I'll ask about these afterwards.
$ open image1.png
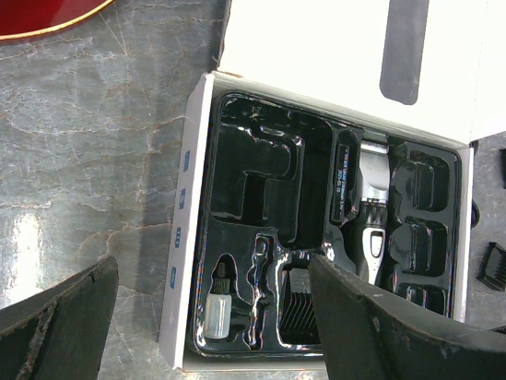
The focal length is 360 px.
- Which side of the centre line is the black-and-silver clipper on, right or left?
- right
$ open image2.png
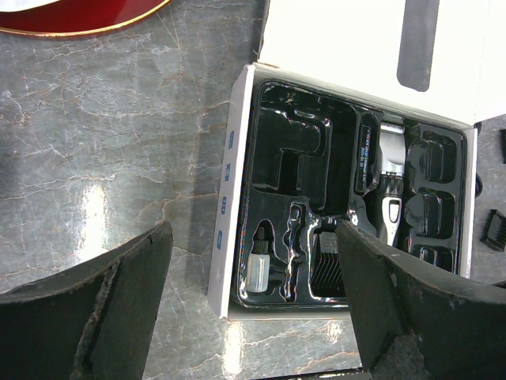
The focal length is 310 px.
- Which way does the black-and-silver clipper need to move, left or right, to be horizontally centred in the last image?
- left
